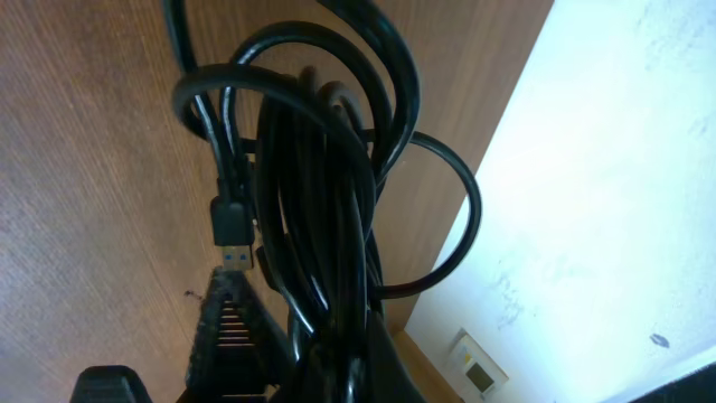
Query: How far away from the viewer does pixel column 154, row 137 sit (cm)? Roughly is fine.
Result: 24
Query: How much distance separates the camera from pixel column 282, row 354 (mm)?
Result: 209
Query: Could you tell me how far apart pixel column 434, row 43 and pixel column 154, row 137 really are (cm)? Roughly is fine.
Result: 26
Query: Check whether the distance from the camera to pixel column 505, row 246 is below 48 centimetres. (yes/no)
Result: No.
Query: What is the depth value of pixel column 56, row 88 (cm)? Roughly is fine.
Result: 19
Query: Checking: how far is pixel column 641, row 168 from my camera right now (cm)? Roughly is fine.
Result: 41
